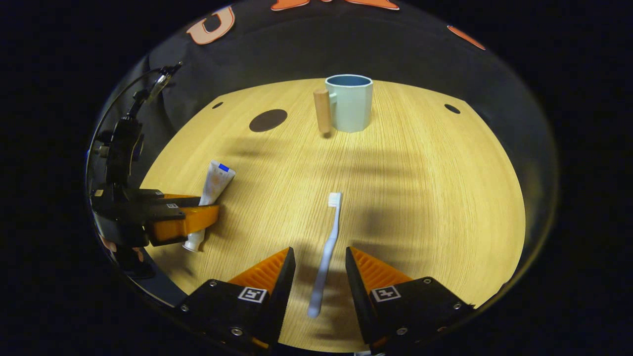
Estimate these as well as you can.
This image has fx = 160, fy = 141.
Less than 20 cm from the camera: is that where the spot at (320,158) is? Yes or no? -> No.
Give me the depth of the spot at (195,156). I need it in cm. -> I'd estimate 31.3 cm.
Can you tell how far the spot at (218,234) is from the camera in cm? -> It's 19.4 cm away.
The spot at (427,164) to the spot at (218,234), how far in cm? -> About 35.1 cm apart.
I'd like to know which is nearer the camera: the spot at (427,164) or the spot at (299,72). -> The spot at (427,164) is closer to the camera.
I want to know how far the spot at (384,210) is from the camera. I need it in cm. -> 18.5 cm.
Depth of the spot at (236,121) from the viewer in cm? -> 36.1 cm.
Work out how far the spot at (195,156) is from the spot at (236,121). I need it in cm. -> Straight line: 15.7 cm.
